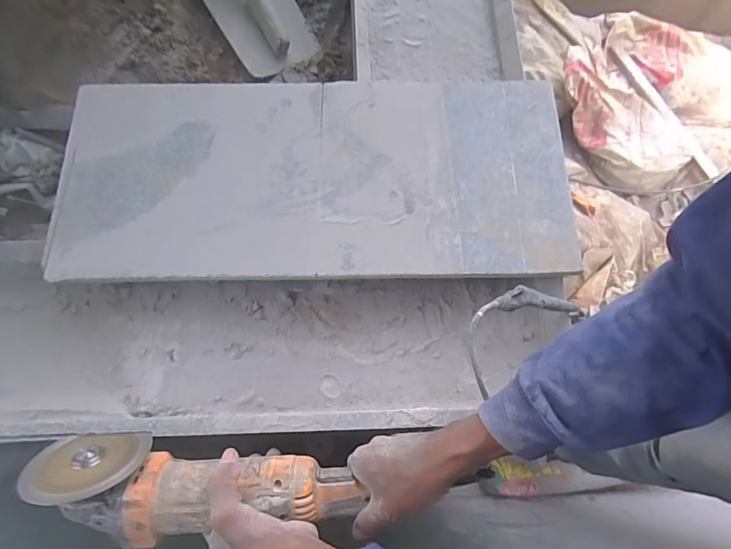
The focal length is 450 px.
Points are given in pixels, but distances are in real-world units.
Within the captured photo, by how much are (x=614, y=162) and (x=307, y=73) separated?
3.674 feet

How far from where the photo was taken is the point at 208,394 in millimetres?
508

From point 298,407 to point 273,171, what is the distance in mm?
274

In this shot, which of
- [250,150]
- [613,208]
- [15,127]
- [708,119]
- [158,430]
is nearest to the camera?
[158,430]

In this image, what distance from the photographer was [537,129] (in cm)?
54.7

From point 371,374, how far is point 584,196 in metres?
1.17

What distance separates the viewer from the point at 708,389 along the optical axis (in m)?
0.31

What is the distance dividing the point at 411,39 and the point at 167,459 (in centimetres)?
62.5

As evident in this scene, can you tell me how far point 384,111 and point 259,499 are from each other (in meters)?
0.45

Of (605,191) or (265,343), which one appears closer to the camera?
(265,343)

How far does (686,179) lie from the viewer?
4.556 feet

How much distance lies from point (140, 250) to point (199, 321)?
0.344ft

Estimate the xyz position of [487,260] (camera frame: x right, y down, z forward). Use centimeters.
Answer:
(13.4, -1.5, 49.1)

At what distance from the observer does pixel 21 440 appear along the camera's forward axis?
45.6cm

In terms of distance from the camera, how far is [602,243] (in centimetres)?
129.1

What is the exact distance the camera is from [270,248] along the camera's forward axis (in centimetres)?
49.6

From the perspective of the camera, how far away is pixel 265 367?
1.701 ft

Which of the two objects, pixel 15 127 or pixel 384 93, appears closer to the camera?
pixel 384 93

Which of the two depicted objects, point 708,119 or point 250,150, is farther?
point 708,119

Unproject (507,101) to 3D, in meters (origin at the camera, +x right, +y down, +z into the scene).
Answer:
(0.176, -0.214, 0.553)

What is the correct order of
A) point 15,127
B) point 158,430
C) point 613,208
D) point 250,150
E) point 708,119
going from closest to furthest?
1. point 158,430
2. point 250,150
3. point 15,127
4. point 613,208
5. point 708,119

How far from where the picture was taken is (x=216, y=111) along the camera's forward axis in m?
0.54

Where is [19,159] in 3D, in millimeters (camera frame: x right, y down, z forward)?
(-520, -173, 672)
